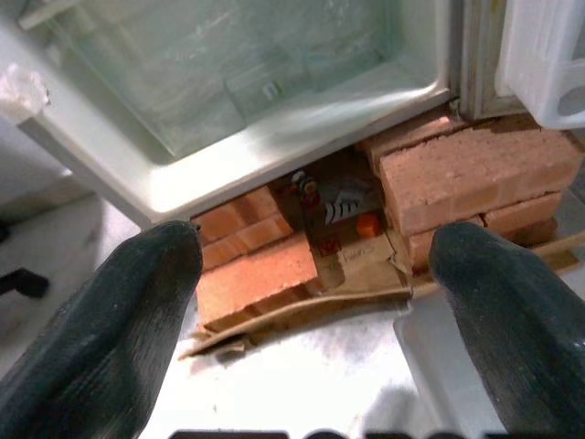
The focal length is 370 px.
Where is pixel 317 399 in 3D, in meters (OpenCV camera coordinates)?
(0.033, 0.266, 0.551)

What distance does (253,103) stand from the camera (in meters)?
0.514

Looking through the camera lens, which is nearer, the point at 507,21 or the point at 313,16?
the point at 507,21

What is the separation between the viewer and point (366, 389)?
537 mm

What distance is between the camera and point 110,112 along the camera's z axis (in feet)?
1.499

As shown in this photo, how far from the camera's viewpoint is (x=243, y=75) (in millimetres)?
478

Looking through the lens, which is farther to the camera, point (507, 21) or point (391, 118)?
point (391, 118)

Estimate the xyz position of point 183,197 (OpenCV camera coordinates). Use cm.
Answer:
(-15.1, -3.0, 50.3)

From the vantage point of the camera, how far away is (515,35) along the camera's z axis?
0.317m

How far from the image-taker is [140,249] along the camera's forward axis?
0.074 m

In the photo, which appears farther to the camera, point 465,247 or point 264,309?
point 264,309

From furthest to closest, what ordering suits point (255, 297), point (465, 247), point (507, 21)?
point (255, 297) → point (507, 21) → point (465, 247)

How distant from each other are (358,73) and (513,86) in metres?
0.214

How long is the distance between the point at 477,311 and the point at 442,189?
390 millimetres

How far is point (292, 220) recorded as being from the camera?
2.080ft

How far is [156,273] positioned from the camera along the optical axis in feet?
0.235

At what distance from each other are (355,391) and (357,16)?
0.509m

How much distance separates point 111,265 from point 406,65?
50.6cm

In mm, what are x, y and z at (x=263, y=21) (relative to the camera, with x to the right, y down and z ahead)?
(-36, -230, 433)

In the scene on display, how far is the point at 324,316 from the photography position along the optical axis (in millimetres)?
616

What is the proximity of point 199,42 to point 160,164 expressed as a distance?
7.15 inches

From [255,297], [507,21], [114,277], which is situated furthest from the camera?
[255,297]

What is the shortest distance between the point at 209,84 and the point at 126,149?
0.136 metres
